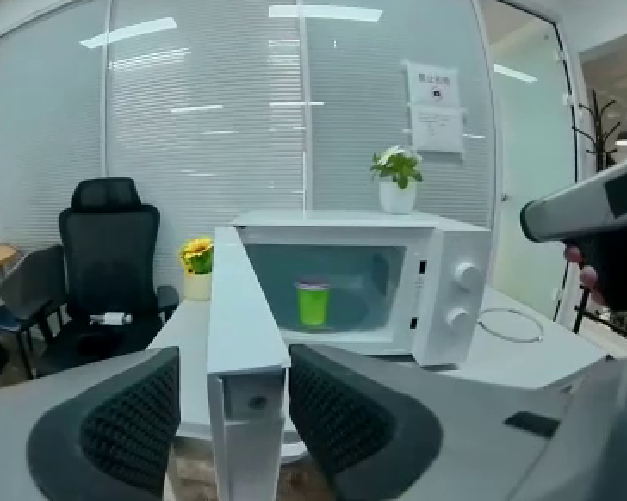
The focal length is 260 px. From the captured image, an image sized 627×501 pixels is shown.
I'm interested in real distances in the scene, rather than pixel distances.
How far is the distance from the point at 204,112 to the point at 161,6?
0.741 m

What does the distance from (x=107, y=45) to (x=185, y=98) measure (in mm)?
642

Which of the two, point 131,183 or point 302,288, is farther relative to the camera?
point 131,183

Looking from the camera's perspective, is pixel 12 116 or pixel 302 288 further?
pixel 12 116

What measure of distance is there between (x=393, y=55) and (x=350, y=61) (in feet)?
0.827

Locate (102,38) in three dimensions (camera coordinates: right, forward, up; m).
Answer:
(-1.119, 0.860, 1.227)

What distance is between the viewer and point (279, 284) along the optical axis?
0.500 m

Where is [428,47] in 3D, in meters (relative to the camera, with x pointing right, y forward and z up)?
(0.718, 1.234, 1.087)

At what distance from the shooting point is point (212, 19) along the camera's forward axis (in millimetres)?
988

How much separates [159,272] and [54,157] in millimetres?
992

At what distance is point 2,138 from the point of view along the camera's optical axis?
831mm

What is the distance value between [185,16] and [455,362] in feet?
5.845

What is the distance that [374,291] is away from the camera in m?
0.511

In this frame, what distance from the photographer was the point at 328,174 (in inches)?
51.24

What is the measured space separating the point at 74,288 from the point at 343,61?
5.993ft

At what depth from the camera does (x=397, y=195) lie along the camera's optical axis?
581 millimetres

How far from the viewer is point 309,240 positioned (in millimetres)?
439

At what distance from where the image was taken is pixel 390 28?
1175mm

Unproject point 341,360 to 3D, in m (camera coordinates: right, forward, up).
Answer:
(0.011, 0.091, -0.038)

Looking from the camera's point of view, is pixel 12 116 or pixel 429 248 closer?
pixel 429 248

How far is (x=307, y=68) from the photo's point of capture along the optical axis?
3.769 feet
